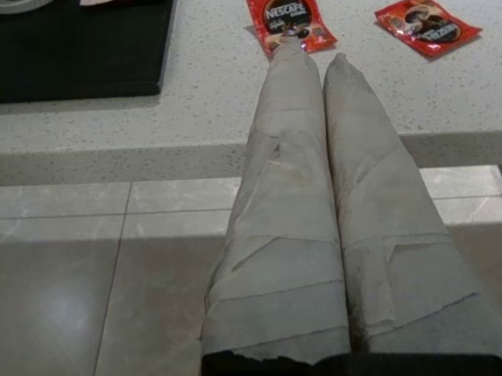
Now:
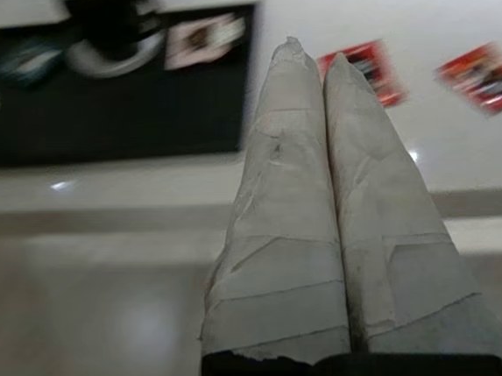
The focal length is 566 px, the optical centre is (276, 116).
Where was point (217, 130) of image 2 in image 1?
[133, 71]
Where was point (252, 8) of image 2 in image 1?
out of view
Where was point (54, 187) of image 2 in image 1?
out of view
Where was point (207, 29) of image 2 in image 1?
out of view
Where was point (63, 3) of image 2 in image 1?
out of view
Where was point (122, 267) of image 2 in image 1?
[32, 245]
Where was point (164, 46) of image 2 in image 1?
out of view
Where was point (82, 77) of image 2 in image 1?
out of view
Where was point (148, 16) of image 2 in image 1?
out of view
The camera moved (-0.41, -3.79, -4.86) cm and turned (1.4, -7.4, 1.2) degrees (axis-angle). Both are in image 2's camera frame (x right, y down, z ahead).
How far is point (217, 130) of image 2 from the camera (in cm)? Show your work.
Same point in image 1: (133, 71)
Lens distortion: small
With the camera's turn undone = (133, 71) rotated by (-1.4, 7.4, -1.2) degrees = (208, 88)
Parallax in y = 88 - 130 = -42 px
Pixels from centre = 88 - 116 = -28 px
Depth = (focal length * move down - pixels from centre * move ahead) / parallax = (566 * (-3.79) - (-28) * (-4.86)) / (-42) = (-2145.14 - 136.08) / (-42) = -2281.22 / (-42) = 54.3 cm
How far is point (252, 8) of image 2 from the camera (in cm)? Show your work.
Same point in image 1: out of view, so can't triangulate
Depth by eye ~ 67.8 cm
